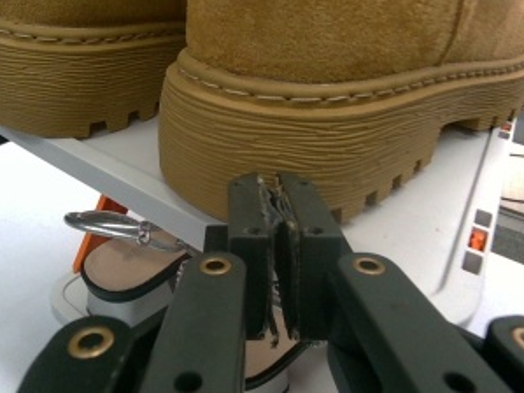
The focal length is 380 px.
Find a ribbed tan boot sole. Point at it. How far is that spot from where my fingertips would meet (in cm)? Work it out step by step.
Where the fingertips would meet: at (264, 204), depth ~ 11.2 cm
Ribbed tan boot sole: at (60, 81), depth ~ 15.5 cm
Forward = object depth - fingertip depth = 15.5 - 11.2 = 4.3 cm
Right of the fingertips ~ -8.0 cm
Down from the fingertips ~ -4.7 cm
Distance = sqrt(forward**2 + right**2 + down**2) = sqrt(4.3**2 + (-8.0)**2 + (-4.7)**2) = 10.2 cm
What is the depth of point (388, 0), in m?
0.108
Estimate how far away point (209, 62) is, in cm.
12.3
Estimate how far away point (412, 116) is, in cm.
12.7
